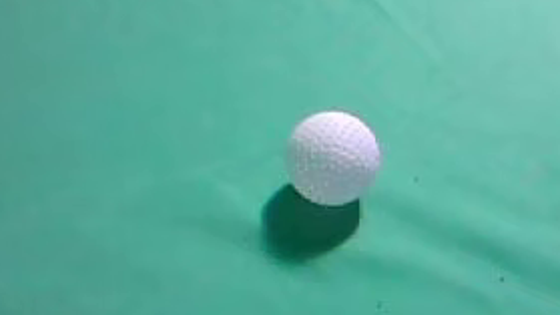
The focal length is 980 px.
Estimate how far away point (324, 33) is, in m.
0.52
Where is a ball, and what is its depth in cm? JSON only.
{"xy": [334, 151], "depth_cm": 40.2}
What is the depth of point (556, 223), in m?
0.43
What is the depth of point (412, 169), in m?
0.45
